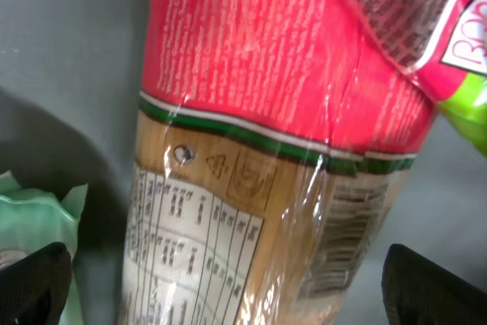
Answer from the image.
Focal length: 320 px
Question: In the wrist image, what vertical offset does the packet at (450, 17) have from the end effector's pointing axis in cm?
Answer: 6.8 centimeters up

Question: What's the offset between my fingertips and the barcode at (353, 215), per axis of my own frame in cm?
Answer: 3.4 centimeters right, 2.1 centimeters up, 0.5 centimeters back

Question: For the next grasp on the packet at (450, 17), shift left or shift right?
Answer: Right

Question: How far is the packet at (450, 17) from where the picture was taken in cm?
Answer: About 5.5 centimeters

